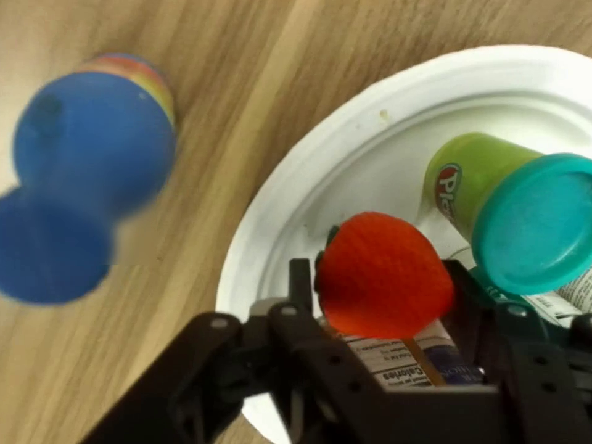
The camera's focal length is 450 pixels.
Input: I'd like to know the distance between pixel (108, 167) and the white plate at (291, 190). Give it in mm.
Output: 89 mm.
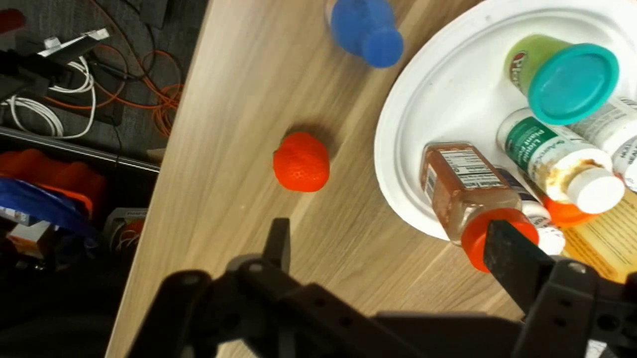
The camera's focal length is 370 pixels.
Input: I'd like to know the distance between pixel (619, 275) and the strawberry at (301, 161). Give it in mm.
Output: 286 mm.
